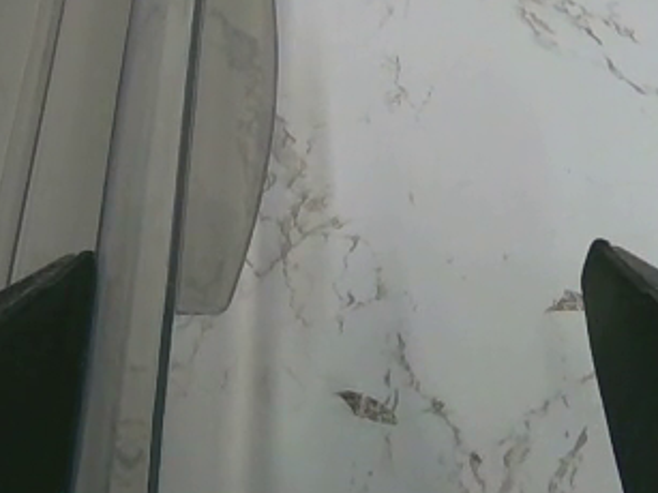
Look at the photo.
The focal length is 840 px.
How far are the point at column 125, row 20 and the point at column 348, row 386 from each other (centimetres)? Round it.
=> Around 14 centimetres, point to point.
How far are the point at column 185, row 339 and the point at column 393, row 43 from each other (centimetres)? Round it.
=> Around 11 centimetres, point to point.
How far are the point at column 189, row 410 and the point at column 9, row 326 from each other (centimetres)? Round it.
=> Around 11 centimetres, point to point.
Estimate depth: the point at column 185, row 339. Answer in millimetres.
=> Around 223 millimetres.
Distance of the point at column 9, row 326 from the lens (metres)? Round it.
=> 0.11 metres, roughly.
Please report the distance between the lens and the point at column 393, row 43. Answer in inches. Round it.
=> Looks like 10 inches.
